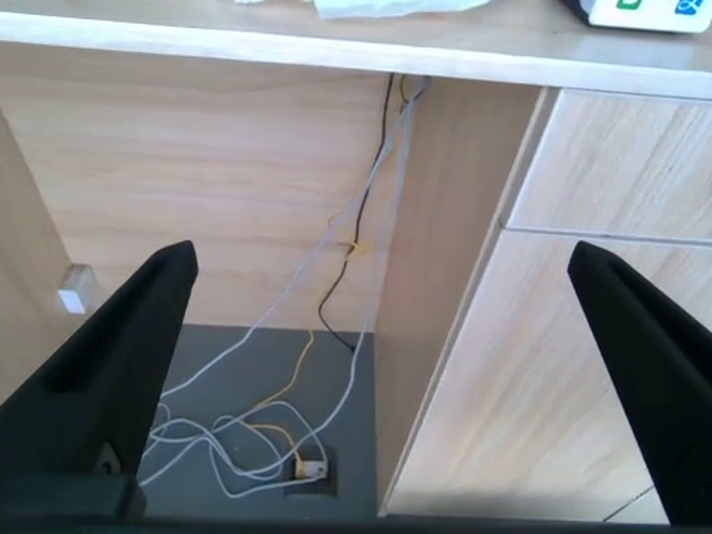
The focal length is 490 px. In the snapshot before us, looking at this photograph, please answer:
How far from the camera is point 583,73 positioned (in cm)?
34.2

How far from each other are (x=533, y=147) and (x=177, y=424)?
106.1 centimetres

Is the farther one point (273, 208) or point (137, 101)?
point (273, 208)

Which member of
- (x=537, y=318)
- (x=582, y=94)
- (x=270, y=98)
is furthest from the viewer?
(x=270, y=98)

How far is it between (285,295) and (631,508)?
842 mm

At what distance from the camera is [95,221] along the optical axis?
1.115m

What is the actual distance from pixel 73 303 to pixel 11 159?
357mm

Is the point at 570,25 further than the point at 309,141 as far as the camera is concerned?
No

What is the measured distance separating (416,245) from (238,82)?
422 millimetres

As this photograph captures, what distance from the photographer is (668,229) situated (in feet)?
1.393

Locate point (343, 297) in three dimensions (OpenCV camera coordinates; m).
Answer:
(-0.031, 0.084, 1.266)

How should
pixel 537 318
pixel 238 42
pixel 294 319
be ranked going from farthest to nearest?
1. pixel 294 319
2. pixel 537 318
3. pixel 238 42

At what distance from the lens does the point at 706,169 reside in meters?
0.386

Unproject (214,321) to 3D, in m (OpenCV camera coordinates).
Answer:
(-0.381, 0.152, 1.350)

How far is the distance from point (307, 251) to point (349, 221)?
0.133 metres

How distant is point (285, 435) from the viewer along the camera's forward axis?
3.827 feet

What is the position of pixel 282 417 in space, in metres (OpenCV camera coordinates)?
(-0.175, 0.366, 1.194)

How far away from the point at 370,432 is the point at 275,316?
38.6 centimetres

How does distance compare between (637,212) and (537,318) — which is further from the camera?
(537,318)

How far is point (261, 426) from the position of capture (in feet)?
3.861

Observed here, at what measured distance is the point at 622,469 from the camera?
78.0 cm

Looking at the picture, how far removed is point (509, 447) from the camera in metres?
0.728

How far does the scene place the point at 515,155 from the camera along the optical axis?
428 mm
